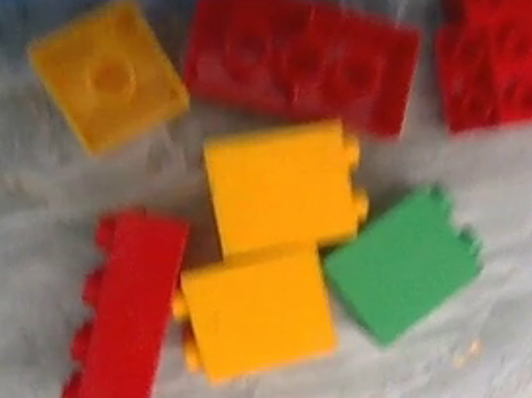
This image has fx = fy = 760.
Operator: If the fingers spread to 1 centimetre, is the yellow brick at column 103, row 68 narrow enough for them?
[1] No [2] Yes
Robot: [1] No
Operator: For the yellow brick at column 103, row 68 to reach the orange-yellow lego at column 255, row 311, which vertical direction in the image does it need to move?
[1] down [2] up
Robot: [1] down
Operator: Based on the photo, is the orange-yellow lego at column 255, row 311 too wide to grip with fingers that open to 2 centimetres?
[1] No [2] Yes
Robot: [2] Yes
Operator: For the yellow brick at column 103, row 68 to end up horizontally centred in the image, which way sideways does it need to move?
[1] right [2] left
Robot: [1] right
Operator: To get to the orange-yellow lego at column 255, row 311, must the yellow brick at column 103, row 68 move right or left in the picture?
[1] left [2] right
Robot: [2] right
